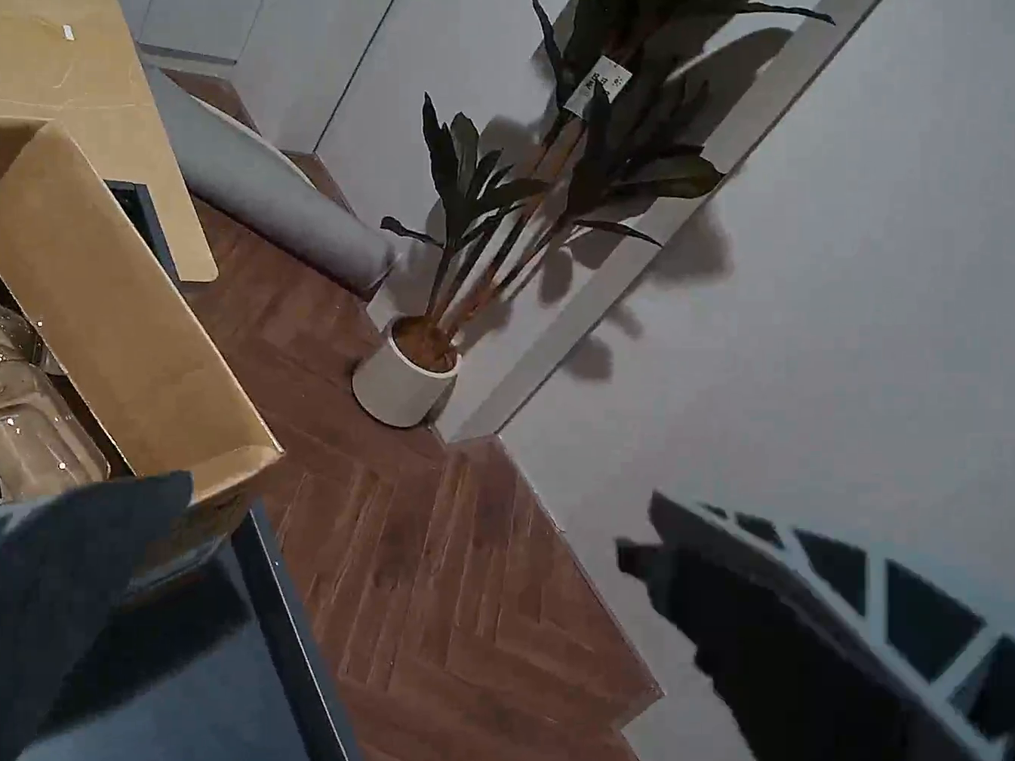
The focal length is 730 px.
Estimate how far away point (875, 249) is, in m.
1.414
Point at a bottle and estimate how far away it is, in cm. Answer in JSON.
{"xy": [19, 420], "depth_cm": 46.5}
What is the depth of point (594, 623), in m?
1.763
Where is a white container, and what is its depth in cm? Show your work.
Location: (394, 389)
Edges: (368, 356), (435, 407)
Size in the image = sqrt((435 - 368)**2 + (407 - 356)**2) = 84 px
Actual size ~ 22.0 cm
Distance from the camera = focal length * actual size / size in the image = 730 * 22.0 / 84 = 191.2 cm
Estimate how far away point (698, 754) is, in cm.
144.3
